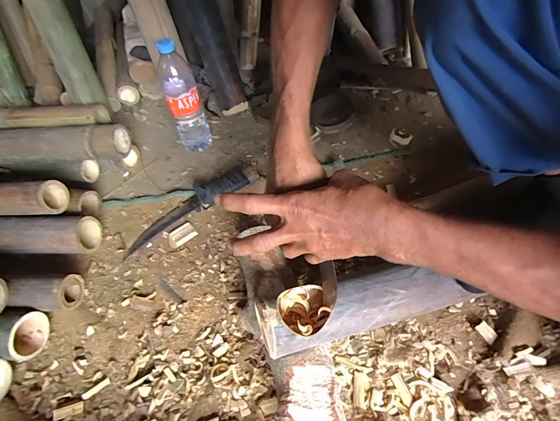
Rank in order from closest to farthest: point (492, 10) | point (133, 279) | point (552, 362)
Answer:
point (492, 10) < point (552, 362) < point (133, 279)

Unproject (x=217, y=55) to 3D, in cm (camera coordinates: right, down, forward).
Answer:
(-13.5, -33.5, 69.8)

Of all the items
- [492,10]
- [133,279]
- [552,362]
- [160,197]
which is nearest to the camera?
[492,10]

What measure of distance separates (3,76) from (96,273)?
62.0cm

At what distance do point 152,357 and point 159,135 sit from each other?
0.515 m

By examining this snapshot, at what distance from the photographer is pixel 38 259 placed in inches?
23.23

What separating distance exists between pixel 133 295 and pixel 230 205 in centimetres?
30.4

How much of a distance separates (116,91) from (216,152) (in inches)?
11.63

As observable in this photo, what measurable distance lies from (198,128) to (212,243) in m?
0.279

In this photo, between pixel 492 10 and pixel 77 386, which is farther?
pixel 77 386

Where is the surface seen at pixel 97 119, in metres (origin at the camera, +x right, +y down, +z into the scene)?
(-0.372, -0.185, 0.655)

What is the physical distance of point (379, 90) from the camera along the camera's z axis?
81.6 cm

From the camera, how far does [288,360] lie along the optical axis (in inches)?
15.74

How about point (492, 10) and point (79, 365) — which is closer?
point (492, 10)

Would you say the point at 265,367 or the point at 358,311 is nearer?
the point at 358,311

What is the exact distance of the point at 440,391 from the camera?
422mm

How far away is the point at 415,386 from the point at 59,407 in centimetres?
48.2

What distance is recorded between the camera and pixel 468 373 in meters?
0.432

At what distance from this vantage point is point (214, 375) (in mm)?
448

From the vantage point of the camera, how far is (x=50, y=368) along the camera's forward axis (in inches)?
18.76

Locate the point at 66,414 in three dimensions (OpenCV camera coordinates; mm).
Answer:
(-286, 274, 432)

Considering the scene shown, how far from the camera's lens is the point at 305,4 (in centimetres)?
32.9

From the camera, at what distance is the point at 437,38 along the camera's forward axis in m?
0.228
